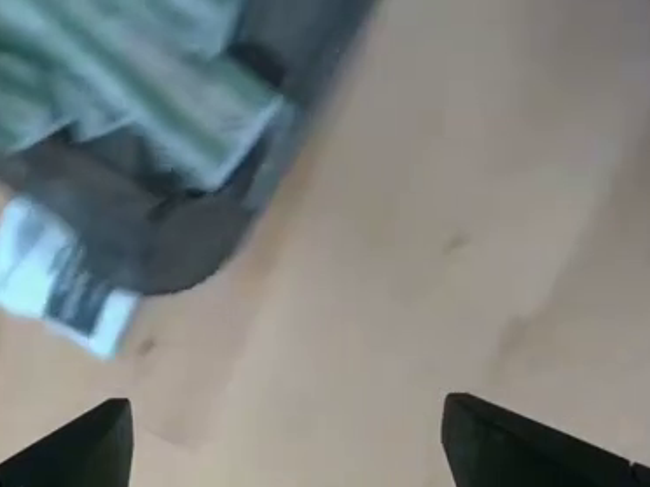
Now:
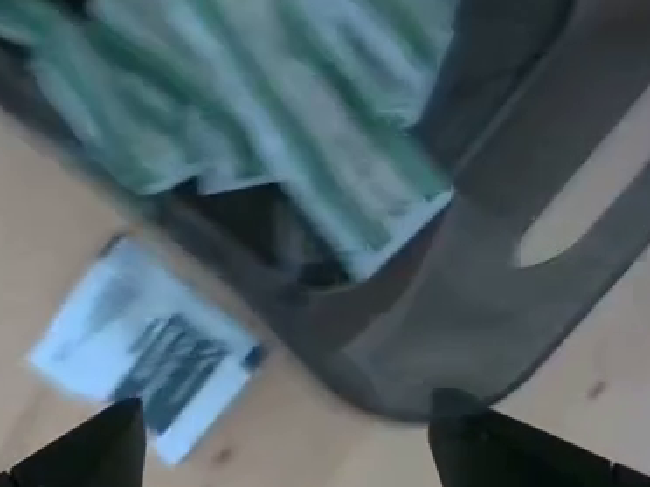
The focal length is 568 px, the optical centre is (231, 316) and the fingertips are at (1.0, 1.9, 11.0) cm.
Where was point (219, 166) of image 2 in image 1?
[86, 116]
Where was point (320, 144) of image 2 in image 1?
[156, 82]
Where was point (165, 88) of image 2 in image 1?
[32, 59]
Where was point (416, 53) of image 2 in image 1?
out of view
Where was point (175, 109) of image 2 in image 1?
[41, 75]
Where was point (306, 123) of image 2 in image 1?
[140, 68]
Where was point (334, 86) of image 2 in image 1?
[151, 34]
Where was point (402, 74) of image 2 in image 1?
[199, 14]
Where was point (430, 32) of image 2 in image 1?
out of view
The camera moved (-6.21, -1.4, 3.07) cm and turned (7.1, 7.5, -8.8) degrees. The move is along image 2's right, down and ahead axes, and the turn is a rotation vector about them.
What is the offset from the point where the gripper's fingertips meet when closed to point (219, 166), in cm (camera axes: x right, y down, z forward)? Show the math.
In image 1: (86, 116)
Lens distortion: small
Without the rotation = (86, 116) rotated by (-7.1, -7.5, 8.8) degrees = (39, 161)
Parallax in x = 39 - 219 = -180 px
Pixels from centre = 39 - 231 = -192 px
Depth = (focal length · move right - pixels from centre · move ahead) / parallax = (568 · (-6.21) - (-192) · 3.07) / (-180) = (-3527.28 - (-589.44)) / (-180) = -2937.84 / (-180) = 16.3 cm
Right of the camera = (x - centre x) · depth / focal length = (219 - 231) · 16.3 / 568 = -0.3 cm
Down from the camera = (y - centre y) · depth / focal length = (166 - 316) · 16.3 / 568 = -4.3 cm
Offset = (right, down, depth) - fingertips = (-0.3, -4.3, 16.3) - (1.0, 1.9, 11.0) = (-1.3, -6.2, 5.3) cm
Would the fingertips close on that exact spot? no
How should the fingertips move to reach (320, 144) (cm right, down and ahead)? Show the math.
In image 1: (156, 82)
Lens distortion: small
Without the rotation = (156, 82) rotated by (-7.1, -7.5, 8.8) degrees = (115, 142)
Parallax in x = 115 - 320 = -205 px
Pixels from centre = 115 - 231 = -116 px
Depth = (focal length · move right - pixels from centre · move ahead) / parallax = (568 · (-6.21) - (-116) · 3.07) / (-205) = (-3527.28 - (-356.12)) / (-205) = -3171.16 / (-205) = 15.5 cm
Right of the camera = (x - centre x) · depth / focal length = (320 - 231) · 15.5 / 568 = 2.4 cm
Down from the camera = (y - centre y) · depth / focal length = (144 - 316) · 15.5 / 568 = -4.7 cm
Offset = (right, down, depth) - fingertips = (2.4, -4.7, 15.5) - (1.0, 1.9, 11.0) = (1.4, -6.6, 4.5) cm
Would the fingertips close on that exact spot? no
